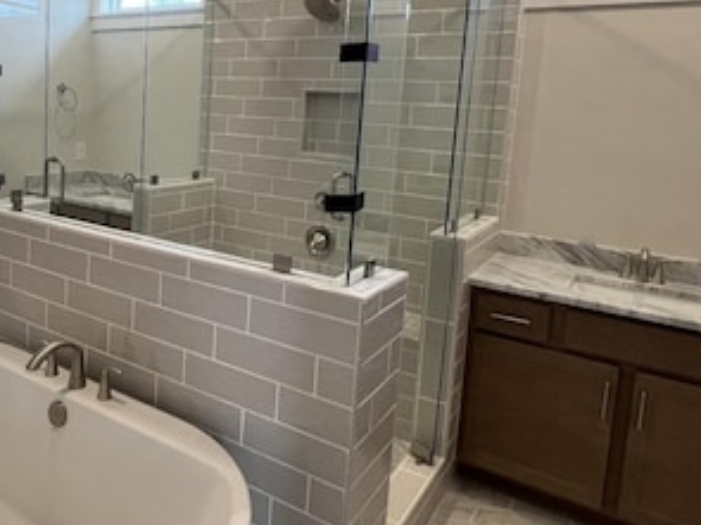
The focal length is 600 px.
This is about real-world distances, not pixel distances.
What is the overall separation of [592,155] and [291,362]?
70.7 inches

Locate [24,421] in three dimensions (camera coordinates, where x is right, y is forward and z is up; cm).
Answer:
(-110, 190, -54)

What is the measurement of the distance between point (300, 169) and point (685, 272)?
156cm

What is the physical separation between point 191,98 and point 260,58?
18.8 inches

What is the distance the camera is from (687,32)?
2654mm

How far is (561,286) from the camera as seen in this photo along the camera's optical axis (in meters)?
2.66

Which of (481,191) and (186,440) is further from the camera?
(481,191)

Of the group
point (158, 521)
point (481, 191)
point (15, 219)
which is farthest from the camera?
point (481, 191)

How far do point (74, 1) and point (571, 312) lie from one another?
270cm

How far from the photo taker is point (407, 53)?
2418mm

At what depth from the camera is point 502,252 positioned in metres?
3.05

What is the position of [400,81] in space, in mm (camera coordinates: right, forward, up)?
(165, 2360, 708)

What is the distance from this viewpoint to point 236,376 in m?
1.77

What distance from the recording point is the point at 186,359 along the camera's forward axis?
1.83 m

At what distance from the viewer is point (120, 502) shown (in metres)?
1.76

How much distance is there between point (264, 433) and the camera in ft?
5.83

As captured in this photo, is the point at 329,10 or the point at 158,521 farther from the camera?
the point at 329,10

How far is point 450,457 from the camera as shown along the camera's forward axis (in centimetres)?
276

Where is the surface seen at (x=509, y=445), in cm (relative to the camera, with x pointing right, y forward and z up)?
(55, 272, -68)

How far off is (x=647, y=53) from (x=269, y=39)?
160cm

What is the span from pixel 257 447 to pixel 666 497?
59.7 inches

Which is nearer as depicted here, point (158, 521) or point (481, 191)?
point (158, 521)

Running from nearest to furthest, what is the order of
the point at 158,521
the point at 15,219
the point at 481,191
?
the point at 158,521, the point at 15,219, the point at 481,191
